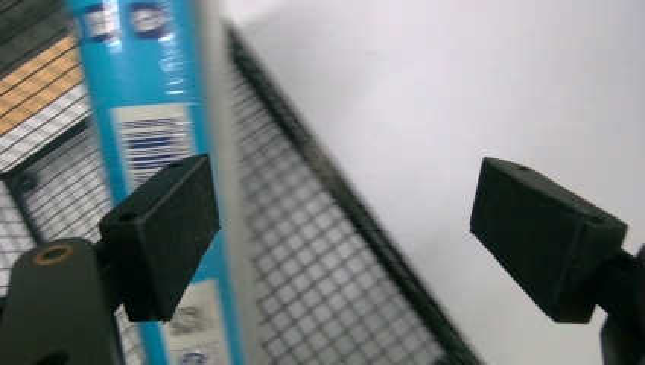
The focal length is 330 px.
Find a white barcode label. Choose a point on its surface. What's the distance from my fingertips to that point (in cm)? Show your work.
Where the fingertips would meet: pixel (352, 188), depth ≈ 11.2 cm
White barcode label: pixel (152, 125), depth ≈ 12.1 cm
Ahead = object depth - fingertip depth = 12.1 - 11.2 = 0.9 cm
Right of the fingertips ≈ -7.3 cm
Down from the fingertips ≈ -2.3 cm
Straight-line distance = sqrt(ahead^2 + right^2 + down^2) = sqrt(0.9^2 + (-7.3)^2 + (-2.3)^2) = 7.7 cm
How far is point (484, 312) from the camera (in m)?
0.226
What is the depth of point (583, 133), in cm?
24.0
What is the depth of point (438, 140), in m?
0.244
